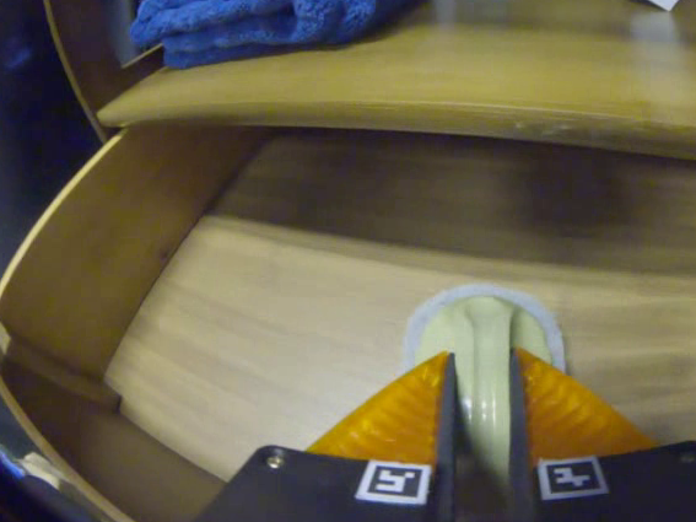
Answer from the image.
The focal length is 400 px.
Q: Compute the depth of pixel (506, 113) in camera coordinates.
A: Approximately 11.4 centimetres
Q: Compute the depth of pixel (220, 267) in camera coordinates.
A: Approximately 29.1 centimetres
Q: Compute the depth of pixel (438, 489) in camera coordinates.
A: Approximately 7.2 centimetres
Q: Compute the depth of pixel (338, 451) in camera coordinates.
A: Approximately 9.3 centimetres
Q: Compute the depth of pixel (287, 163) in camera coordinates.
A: Approximately 34.3 centimetres
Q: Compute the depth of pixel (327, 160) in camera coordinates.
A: Approximately 33.1 centimetres
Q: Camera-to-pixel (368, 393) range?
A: Approximately 20.0 centimetres
